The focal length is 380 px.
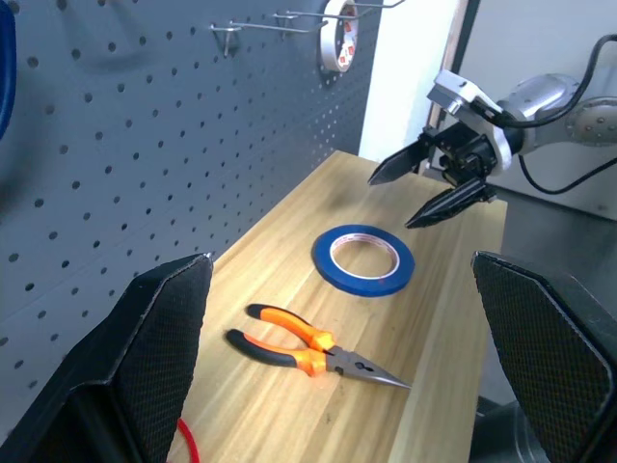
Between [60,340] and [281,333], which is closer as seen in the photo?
[60,340]

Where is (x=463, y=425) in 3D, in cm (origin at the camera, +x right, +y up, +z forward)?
(12.6, -15.2, 29.8)

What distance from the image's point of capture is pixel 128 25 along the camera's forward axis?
0.227 m

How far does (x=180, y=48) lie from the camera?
0.883ft

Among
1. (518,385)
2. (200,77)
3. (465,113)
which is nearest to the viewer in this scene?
(518,385)

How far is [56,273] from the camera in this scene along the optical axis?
0.243 meters

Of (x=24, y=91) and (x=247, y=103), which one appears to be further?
(x=247, y=103)

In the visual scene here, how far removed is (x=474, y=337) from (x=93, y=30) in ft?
1.280

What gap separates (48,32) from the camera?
189 millimetres

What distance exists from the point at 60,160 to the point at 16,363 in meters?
0.136

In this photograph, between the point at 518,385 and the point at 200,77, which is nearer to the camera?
the point at 518,385

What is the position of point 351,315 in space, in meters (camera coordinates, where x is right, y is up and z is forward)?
(0.046, -0.081, 0.378)

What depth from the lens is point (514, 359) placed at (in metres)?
0.083

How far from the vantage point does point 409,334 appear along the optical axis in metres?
0.371

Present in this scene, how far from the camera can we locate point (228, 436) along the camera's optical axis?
281 mm

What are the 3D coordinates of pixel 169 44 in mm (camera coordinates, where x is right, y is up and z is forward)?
(-93, 131, 259)

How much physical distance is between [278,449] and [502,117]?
339mm

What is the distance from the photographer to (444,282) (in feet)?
1.443

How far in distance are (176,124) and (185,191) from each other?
0.060m

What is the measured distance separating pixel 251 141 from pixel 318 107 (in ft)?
0.551

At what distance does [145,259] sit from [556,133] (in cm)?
39.8

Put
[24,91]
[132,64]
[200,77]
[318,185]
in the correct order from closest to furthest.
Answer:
[24,91] → [132,64] → [200,77] → [318,185]

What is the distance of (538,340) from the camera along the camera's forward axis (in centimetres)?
7.4
